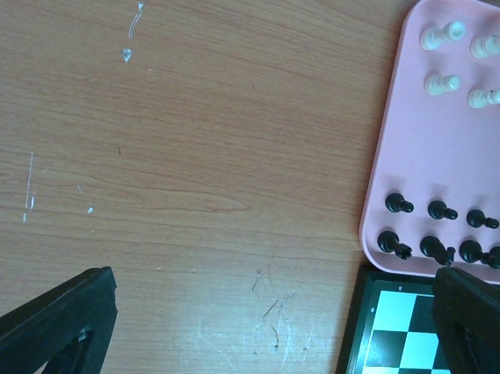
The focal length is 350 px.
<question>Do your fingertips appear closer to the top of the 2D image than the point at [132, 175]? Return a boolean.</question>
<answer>false</answer>
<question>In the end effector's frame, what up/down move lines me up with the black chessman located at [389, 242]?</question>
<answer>down by 10cm</answer>
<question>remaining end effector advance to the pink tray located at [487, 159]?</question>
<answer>20cm</answer>
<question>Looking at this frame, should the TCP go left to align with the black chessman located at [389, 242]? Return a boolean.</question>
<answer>false</answer>
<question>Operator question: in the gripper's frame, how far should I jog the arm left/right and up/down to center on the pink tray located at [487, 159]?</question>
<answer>right by 18cm / down by 5cm</answer>
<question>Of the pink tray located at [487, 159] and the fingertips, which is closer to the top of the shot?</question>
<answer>the pink tray located at [487, 159]</answer>
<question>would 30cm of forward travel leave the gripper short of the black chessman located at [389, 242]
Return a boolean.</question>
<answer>false</answer>
